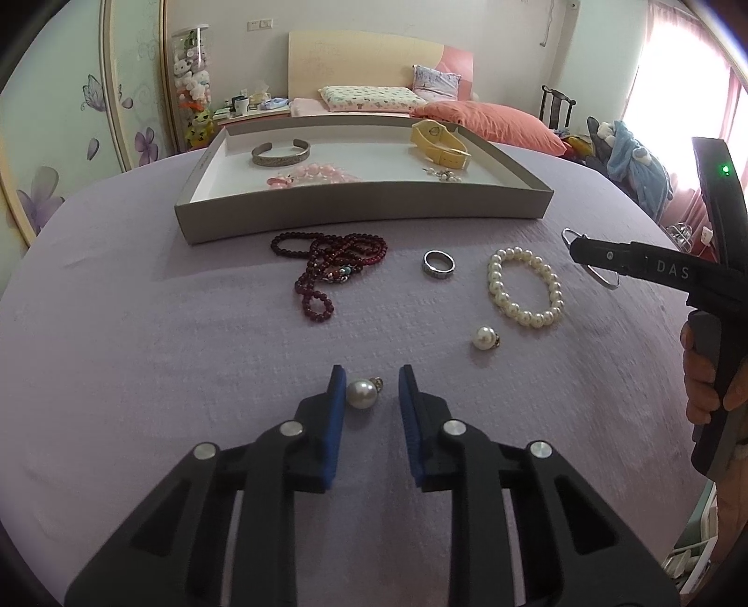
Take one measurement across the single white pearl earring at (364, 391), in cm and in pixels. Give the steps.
True size ≈ 1.3 cm
Edge pixels: (363, 378), (366, 409)
Size in pixels = √((366 − 363)² + (409 − 378)²) = 31 px
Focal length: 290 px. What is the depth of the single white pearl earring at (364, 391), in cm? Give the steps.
Depth = focal length × true size ÷ size in pixels = 290 × 1.3 ÷ 31 = 12.2 cm
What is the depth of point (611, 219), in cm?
31.5
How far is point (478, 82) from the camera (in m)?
1.874
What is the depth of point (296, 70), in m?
1.428
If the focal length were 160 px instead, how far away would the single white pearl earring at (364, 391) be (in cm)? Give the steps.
Depth = focal length × true size ÷ size in pixels = 160 × 1.3 ÷ 31 = 6.7 cm
